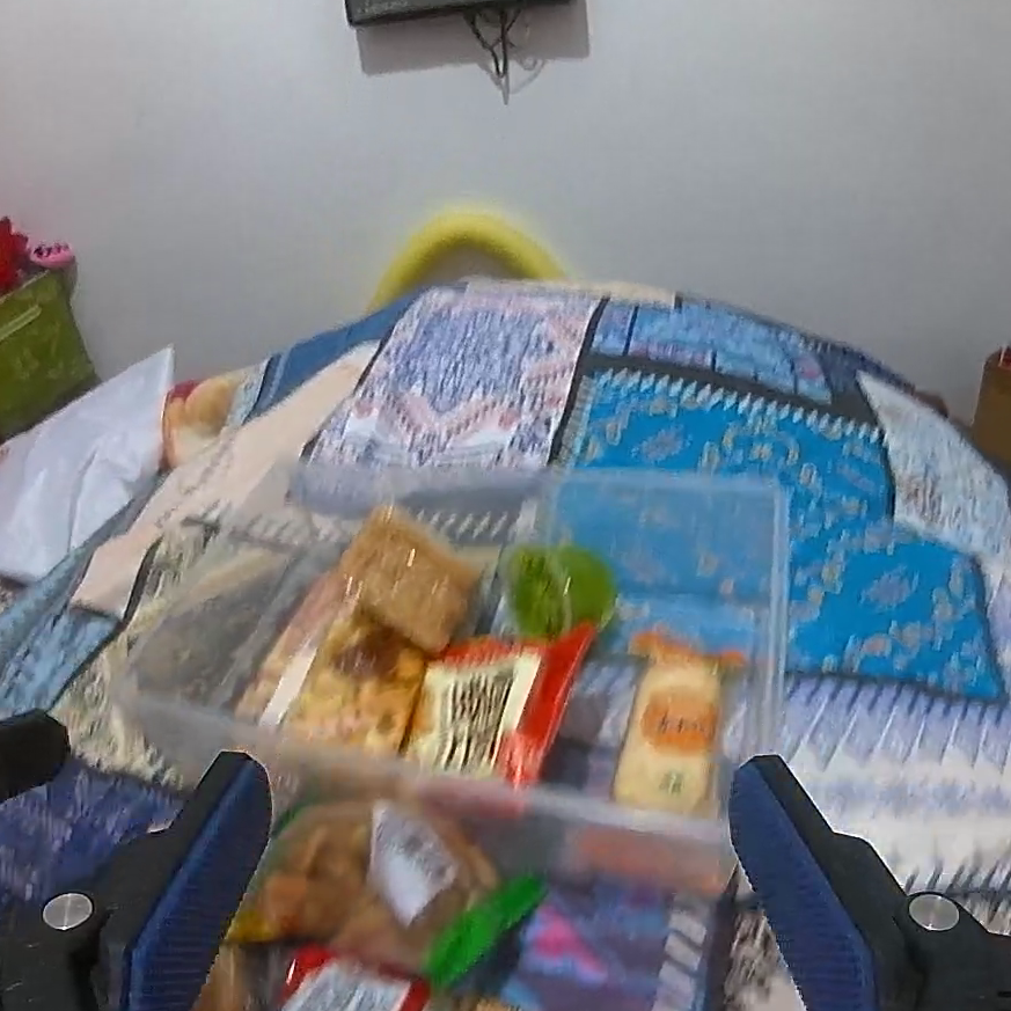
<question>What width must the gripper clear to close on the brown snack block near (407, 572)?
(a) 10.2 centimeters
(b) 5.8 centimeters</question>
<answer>(b)</answer>
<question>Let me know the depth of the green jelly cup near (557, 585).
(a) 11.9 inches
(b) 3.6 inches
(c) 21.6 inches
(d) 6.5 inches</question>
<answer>(a)</answer>
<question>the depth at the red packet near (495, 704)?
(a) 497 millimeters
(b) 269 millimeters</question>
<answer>(b)</answer>
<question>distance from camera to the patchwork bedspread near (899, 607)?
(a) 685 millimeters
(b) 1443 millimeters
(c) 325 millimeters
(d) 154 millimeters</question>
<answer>(c)</answer>
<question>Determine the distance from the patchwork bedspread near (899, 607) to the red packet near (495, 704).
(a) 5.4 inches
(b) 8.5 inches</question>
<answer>(b)</answer>
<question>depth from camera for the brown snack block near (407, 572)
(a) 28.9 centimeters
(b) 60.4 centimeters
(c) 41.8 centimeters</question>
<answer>(a)</answer>
